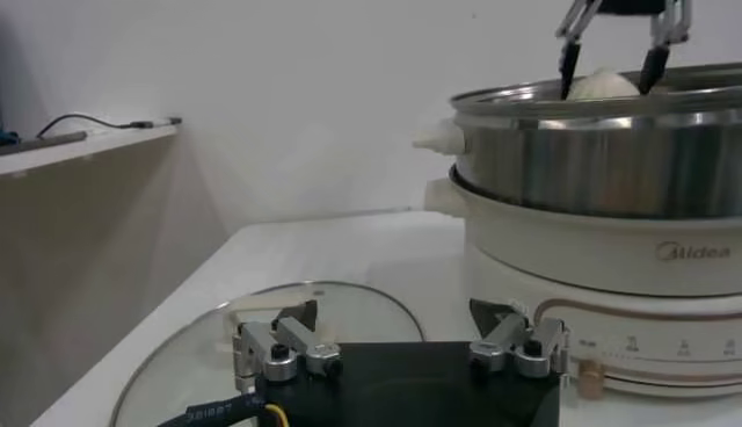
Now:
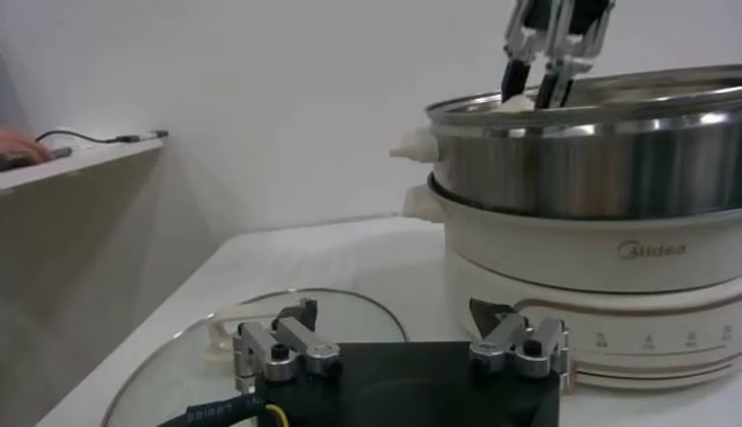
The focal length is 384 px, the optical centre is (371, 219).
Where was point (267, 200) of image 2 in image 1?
[279, 190]
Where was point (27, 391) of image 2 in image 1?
[38, 373]
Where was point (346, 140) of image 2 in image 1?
[361, 132]
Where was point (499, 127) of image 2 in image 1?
[527, 118]
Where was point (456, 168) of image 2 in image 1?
[481, 161]
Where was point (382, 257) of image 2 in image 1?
[395, 251]
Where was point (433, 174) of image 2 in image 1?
[455, 167]
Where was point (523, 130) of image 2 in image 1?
[553, 122]
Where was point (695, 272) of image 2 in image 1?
[739, 276]
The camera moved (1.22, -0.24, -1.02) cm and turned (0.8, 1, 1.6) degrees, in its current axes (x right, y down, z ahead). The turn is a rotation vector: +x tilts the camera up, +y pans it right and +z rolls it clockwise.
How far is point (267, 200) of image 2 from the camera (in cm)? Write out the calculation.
In image 1: (279, 190)
Lens distortion: small
With the camera's turn undone = (279, 190) rotated by (-0.8, -1, -1.6) degrees = (271, 198)
Disparity in x = 271 − 267 = 4 px, too small to triangulate
Estimated depth ≈ 77.2 cm
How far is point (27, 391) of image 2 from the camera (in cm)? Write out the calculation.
In image 1: (38, 373)
Lens distortion: small
With the camera's turn undone = (38, 373) rotated by (-0.8, -1, -1.6) degrees = (29, 391)
Disparity in x = 29 − 27 = 2 px, too small to triangulate
Estimated depth ≈ 98.8 cm
